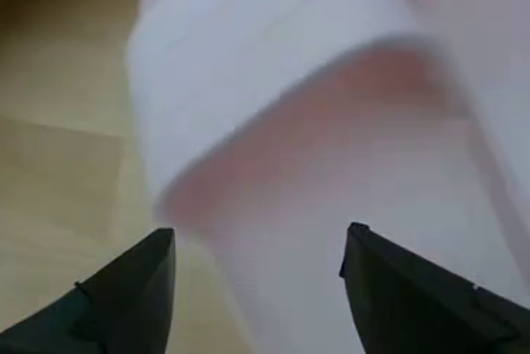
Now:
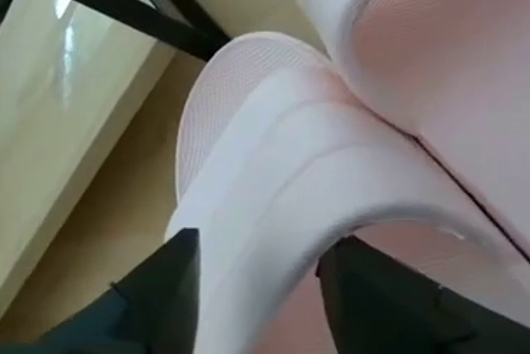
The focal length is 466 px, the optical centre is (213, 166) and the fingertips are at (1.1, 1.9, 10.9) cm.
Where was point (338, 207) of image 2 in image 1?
[355, 35]
